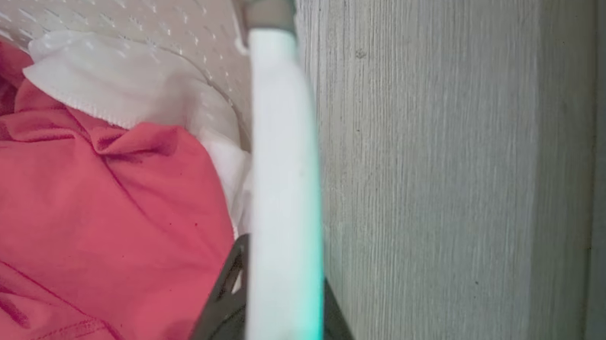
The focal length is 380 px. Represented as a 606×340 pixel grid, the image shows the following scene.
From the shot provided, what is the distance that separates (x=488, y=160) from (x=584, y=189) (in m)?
0.057

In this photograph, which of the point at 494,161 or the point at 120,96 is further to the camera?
the point at 494,161

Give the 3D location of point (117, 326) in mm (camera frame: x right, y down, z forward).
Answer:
(-79, 67, 151)

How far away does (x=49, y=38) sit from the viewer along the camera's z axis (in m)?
0.160

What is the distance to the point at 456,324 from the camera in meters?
0.223

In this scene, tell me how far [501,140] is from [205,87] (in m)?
0.172

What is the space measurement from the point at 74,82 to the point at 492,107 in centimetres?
22.4

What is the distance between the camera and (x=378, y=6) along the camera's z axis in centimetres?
23.8

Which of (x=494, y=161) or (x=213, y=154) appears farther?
(x=494, y=161)

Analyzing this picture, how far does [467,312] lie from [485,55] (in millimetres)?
152

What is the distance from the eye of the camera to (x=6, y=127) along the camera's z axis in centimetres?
16.1

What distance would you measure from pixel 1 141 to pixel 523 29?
28.9 centimetres

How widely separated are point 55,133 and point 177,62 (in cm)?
6.4

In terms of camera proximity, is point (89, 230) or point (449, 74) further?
point (449, 74)

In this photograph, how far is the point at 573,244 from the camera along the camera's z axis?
224mm

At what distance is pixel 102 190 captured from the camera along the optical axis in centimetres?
15.2

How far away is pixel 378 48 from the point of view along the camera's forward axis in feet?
0.774

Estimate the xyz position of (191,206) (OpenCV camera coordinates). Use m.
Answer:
(-0.048, 0.016, 0.157)

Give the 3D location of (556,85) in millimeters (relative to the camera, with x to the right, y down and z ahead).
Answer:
(146, -49, 230)

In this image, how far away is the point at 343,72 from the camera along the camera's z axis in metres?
0.235

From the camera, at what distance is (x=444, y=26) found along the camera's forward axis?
23.6 cm
